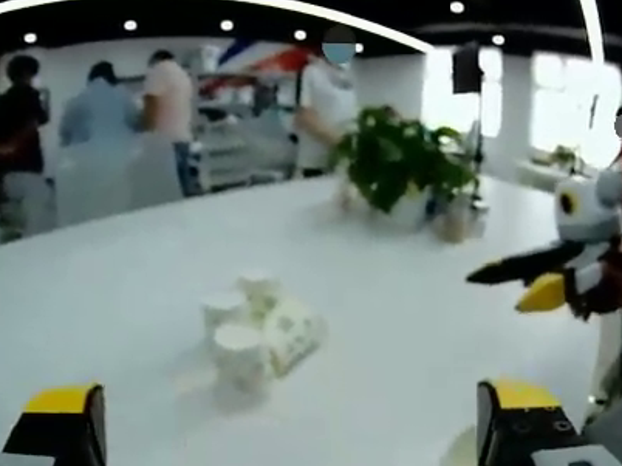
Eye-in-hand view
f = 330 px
the long white table at (144, 256) vs the lone cup at (461, 465) closest	the lone cup
farther object (the potted plant at (399, 155) | the spot at (203, 183))	the spot at (203, 183)
the spot at (475, 13) range from camera	11.8 feet
range the spot at (186, 99) to the spot at (283, 107)	10.1 feet
the spot at (205, 172) camera distance	8.0 feet
Euclidean the lone cup at (461, 465)–the spot at (200, 98)	18.0 feet
